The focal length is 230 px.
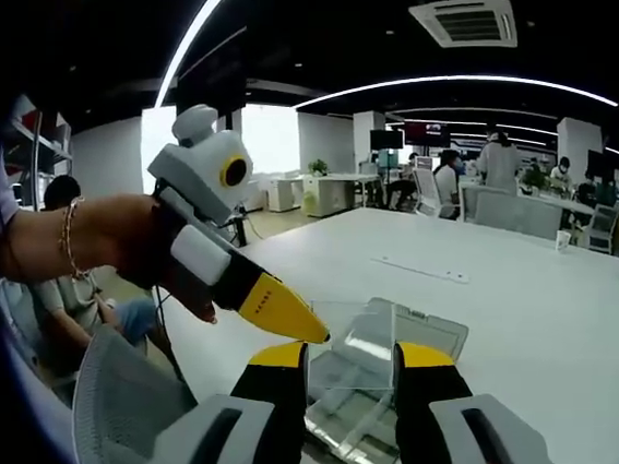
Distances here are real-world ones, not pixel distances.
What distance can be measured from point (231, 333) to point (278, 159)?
5.40 m

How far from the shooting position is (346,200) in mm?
4787

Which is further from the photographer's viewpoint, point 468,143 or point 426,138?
point 468,143

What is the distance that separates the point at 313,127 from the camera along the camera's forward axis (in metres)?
5.83

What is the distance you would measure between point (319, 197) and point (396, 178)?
1702 mm

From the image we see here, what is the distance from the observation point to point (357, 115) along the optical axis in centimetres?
603.9

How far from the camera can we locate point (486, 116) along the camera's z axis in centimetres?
412.7

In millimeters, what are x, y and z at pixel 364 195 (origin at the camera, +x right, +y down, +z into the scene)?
(1074, -723, 4454)

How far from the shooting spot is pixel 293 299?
113 millimetres

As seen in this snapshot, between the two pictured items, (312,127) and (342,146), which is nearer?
(312,127)

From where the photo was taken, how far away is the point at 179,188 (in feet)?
0.44

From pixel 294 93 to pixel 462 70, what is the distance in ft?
11.46

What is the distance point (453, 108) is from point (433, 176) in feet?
13.52

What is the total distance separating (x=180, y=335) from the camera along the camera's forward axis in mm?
391

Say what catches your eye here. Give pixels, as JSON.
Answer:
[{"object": "white table", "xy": [543, 302]}, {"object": "divider", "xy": [353, 341]}, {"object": "clear plastic box", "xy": [407, 335]}]

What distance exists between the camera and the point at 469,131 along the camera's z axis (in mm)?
4668

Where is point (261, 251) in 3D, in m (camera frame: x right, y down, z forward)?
(-0.174, 0.069, 0.819)

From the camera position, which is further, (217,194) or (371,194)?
(371,194)
